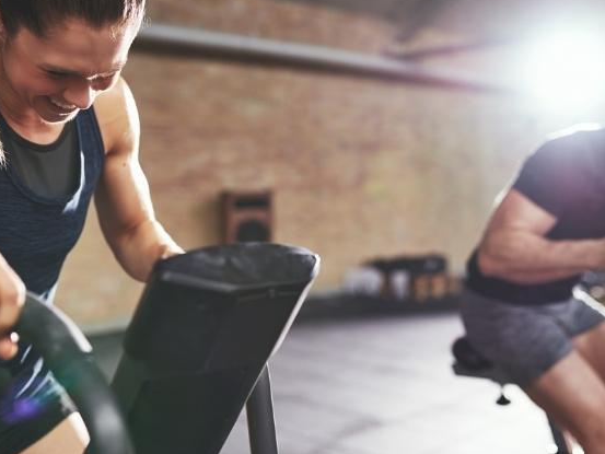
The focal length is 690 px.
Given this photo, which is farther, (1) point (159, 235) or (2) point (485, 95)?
(2) point (485, 95)

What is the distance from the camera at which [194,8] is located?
629 centimetres

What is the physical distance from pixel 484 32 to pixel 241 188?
160 inches

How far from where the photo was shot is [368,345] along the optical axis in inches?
216

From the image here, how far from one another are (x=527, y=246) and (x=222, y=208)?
4.95m

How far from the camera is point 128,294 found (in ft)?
20.1

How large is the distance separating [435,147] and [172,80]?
3.71m

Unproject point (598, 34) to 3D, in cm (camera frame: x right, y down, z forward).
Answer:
(363, -236, 835)

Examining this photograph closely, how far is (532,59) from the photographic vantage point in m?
9.38

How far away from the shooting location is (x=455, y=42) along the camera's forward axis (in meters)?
8.68

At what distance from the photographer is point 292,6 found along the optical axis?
23.2ft

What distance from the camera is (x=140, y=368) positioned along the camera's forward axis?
0.69 meters

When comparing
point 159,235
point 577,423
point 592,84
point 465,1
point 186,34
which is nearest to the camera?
point 159,235

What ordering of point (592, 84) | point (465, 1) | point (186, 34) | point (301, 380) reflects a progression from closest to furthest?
point (301, 380), point (186, 34), point (465, 1), point (592, 84)

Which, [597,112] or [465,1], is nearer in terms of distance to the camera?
[465,1]

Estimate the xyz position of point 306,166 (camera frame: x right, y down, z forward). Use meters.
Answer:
(0.05, -0.64, 7.36)

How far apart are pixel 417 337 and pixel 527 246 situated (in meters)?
4.04

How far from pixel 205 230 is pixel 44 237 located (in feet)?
17.7

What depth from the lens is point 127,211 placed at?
1221mm

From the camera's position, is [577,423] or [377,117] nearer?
[577,423]

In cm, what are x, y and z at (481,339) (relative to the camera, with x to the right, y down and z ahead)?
(51, 32, 197)

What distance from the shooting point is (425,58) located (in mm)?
8036

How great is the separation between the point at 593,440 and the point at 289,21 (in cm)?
603
